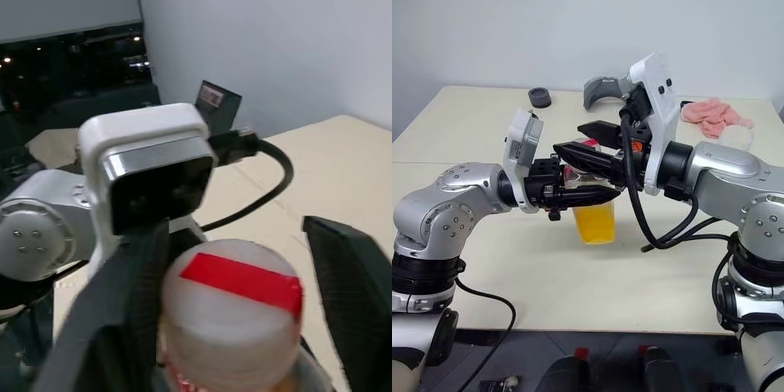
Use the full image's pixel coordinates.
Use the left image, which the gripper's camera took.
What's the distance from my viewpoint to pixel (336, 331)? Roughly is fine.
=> 8 cm
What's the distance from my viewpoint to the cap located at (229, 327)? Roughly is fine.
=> 8 cm
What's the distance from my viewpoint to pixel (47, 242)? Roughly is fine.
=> 21 cm
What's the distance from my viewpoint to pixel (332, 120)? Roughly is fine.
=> 80 cm
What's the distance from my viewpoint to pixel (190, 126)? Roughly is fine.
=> 12 cm
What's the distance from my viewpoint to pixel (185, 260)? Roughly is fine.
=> 10 cm
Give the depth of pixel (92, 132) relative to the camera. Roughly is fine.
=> 11 cm
